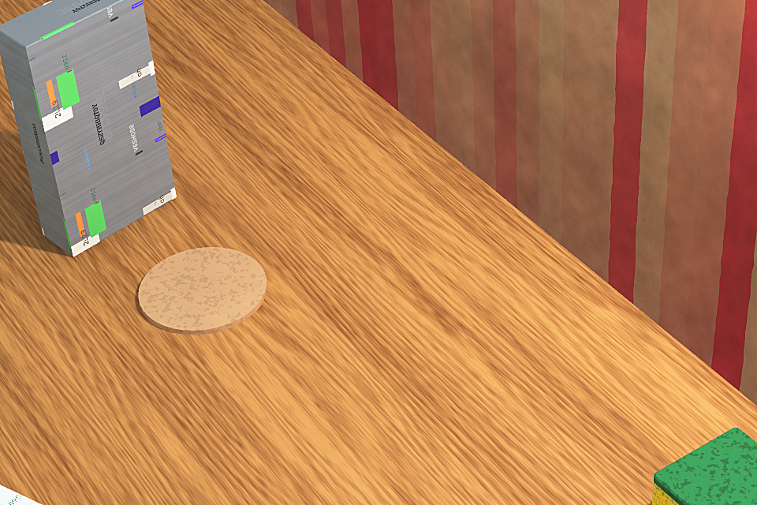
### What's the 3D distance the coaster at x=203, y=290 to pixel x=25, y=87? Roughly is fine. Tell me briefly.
Measured point to point, the coaster at x=203, y=290 and pixel x=25, y=87 are 18 cm apart.

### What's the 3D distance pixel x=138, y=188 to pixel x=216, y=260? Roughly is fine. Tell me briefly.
Measured point to point, pixel x=138, y=188 and pixel x=216, y=260 are 9 cm apart.

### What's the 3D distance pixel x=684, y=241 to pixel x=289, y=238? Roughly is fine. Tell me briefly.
Measured point to point, pixel x=684, y=241 and pixel x=289, y=238 are 44 cm apart.

